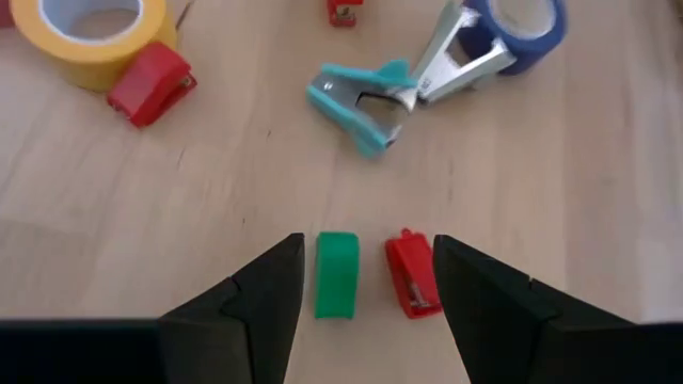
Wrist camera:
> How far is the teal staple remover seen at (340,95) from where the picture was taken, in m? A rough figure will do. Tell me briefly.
Close to 0.18 meters.
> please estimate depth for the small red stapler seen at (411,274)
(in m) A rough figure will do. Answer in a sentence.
It's about 0.15 meters away.
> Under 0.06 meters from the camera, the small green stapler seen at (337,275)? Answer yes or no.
no
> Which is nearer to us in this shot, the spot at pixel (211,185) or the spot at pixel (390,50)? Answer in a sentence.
I'd say the spot at pixel (211,185).
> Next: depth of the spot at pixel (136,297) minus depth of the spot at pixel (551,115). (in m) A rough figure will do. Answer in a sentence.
That's about -0.07 meters.
